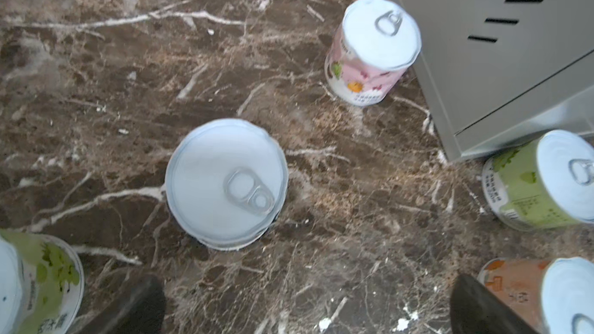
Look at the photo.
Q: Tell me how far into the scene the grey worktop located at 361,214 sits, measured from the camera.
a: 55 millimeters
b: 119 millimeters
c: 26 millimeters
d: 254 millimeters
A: d
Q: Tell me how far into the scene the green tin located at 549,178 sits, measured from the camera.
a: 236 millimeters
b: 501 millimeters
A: a
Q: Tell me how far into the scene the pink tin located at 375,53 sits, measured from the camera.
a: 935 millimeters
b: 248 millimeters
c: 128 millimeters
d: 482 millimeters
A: b
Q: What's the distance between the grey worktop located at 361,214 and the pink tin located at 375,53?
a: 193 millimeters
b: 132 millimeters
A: b
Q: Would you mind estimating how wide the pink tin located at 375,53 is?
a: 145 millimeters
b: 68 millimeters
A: b
